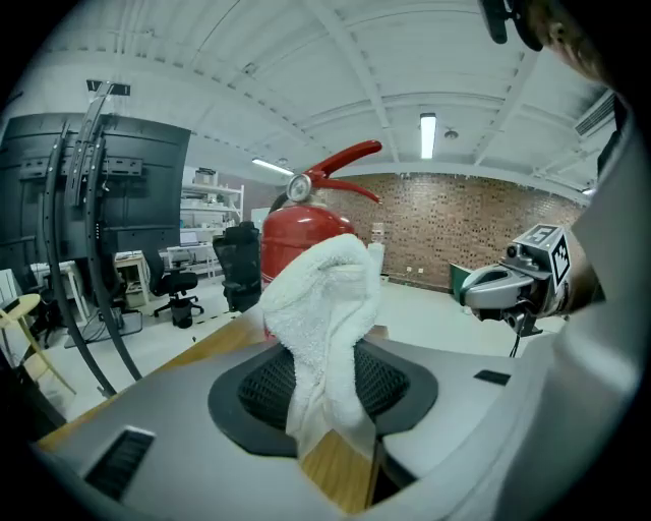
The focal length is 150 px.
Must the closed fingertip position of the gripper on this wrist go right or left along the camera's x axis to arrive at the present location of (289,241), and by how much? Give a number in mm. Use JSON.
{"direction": "left", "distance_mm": 39}

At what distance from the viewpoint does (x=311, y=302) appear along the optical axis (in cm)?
7.6

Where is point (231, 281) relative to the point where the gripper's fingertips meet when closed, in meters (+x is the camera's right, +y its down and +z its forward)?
(-0.860, 0.204, 1.235)

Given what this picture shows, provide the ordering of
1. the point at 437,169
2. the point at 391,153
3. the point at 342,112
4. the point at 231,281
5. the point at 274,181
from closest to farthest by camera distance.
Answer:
the point at 231,281, the point at 342,112, the point at 437,169, the point at 391,153, the point at 274,181

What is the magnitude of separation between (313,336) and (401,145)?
3.588 m

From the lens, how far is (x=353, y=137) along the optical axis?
2501mm

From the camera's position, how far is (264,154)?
10.844 ft

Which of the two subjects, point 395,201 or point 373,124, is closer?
point 373,124

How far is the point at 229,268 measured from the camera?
4.413ft

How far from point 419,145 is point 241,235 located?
341.8 centimetres

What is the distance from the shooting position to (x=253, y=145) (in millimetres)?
2815

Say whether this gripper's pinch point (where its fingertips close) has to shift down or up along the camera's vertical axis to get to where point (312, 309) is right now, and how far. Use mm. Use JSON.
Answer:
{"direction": "up", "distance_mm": 25}

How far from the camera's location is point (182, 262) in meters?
1.664

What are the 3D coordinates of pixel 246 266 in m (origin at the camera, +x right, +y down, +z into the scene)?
(-0.768, 0.120, 1.514)

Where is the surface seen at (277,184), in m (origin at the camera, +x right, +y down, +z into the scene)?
(-1.416, -2.317, 4.716)

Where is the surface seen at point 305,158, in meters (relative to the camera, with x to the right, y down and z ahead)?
(-0.367, -2.463, 3.526)

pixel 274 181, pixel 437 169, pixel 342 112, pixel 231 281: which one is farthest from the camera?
pixel 274 181

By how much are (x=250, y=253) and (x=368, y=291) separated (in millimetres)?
1684

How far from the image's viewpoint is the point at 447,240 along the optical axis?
8.467 feet

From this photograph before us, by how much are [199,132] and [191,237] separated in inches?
81.40

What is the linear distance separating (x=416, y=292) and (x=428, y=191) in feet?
6.833

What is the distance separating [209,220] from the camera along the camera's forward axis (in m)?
3.625

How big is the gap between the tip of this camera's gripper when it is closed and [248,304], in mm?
1315

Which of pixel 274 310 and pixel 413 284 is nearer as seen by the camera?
pixel 274 310

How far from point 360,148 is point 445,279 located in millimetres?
3660

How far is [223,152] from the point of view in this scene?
9.171 feet

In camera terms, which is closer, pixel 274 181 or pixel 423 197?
pixel 423 197
